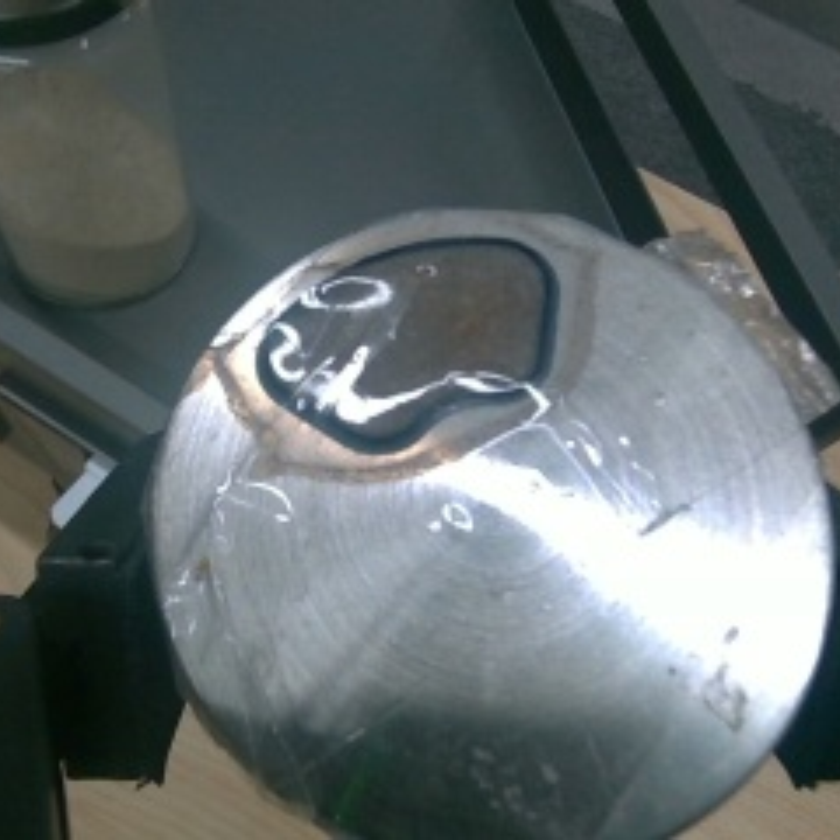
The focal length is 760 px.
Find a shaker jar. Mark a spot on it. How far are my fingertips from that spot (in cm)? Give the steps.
Where the fingertips would meet: pixel (440, 464), depth: about 11.2 cm
Shaker jar: pixel (491, 540), depth: about 6.8 cm
Ahead = object depth - fingertip depth = 6.8 - 11.2 = -4.4 cm
Right of the fingertips: about 0.1 cm
Down from the fingertips: about 0.4 cm
Distance = sqrt(ahead^2 + right^2 + down^2) = sqrt((-4.4)^2 + 0.1^2 + 0.4^2) = 4.4 cm
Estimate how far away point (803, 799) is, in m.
0.31
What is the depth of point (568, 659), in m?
0.07
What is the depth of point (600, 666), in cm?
6.5
